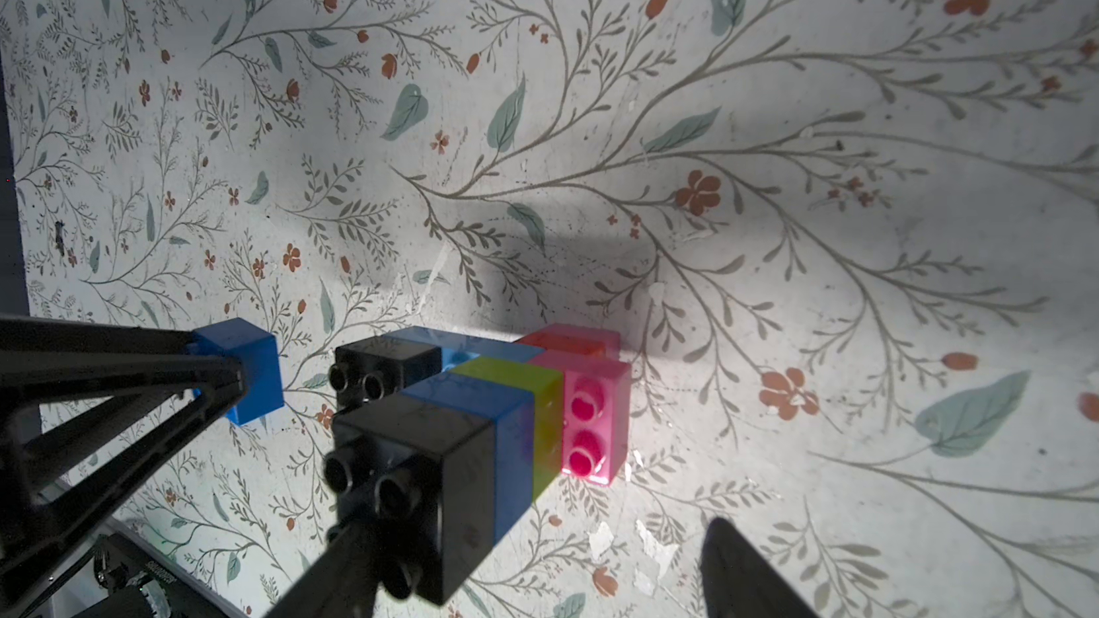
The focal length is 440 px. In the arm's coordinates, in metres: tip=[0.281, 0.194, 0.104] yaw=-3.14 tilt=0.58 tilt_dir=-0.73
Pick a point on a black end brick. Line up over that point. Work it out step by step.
Black end brick: at (439, 476)
Where the gripper would land: (613, 455)
Offset right in the picture ≈ -0.017 m
Offset up in the picture ≈ 0.017 m, ignoring height (the point only appears below the landing spot because of the viewpoint)
Picture right, in the arm's axes = (cos(yaw), sin(yaw)) = (cos(-3.14), sin(-3.14)) = (-1.000, -0.002)
Picture up, in the arm's axes = (-sin(yaw), cos(yaw)) = (0.002, -1.000)
Move = offset right × picture right + offset up × picture up = -0.017 × (-1.000, -0.002) + 0.017 × (0.002, -1.000) = (0.017, -0.017) m
New position = tip + move = (0.281, 0.194) + (0.017, -0.017) = (0.298, 0.177) m
Length of the move = √(0.017² + (-0.017)²) = 0.024 m
Lined up before moving (within 0.02 m)? 0.024 ≥ 0.02, so no
